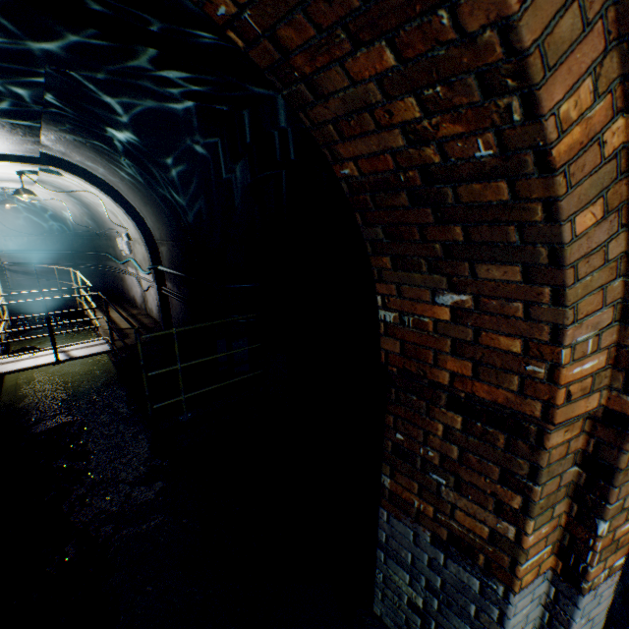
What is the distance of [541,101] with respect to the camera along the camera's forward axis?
786mm

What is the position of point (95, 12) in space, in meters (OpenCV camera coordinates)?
(-1.43, -1.98, 2.06)

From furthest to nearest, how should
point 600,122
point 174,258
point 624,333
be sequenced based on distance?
point 174,258 > point 624,333 > point 600,122

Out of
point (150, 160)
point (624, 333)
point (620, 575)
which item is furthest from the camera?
point (150, 160)

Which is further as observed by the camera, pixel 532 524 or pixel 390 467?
pixel 390 467

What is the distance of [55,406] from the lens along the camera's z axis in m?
6.42

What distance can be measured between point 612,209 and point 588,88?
42 centimetres

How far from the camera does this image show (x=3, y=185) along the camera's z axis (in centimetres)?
913

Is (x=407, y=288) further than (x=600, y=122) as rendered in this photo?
Yes

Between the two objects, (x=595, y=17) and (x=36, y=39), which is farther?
(x=36, y=39)

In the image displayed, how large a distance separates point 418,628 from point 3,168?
10.1m

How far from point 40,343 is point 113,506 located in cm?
864

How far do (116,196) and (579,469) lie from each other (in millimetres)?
8053

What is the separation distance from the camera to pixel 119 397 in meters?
6.53

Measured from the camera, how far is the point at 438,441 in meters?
1.75

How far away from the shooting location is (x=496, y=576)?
1648 mm

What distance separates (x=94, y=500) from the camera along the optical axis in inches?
164

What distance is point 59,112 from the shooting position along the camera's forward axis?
375 centimetres

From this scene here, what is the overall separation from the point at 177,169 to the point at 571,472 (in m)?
5.04

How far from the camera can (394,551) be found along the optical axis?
85.4 inches

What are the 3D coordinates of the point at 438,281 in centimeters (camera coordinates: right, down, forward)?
(57, -15, 144)

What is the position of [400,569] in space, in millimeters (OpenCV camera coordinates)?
(591, 1752, 2160)

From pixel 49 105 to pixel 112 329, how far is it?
3788mm
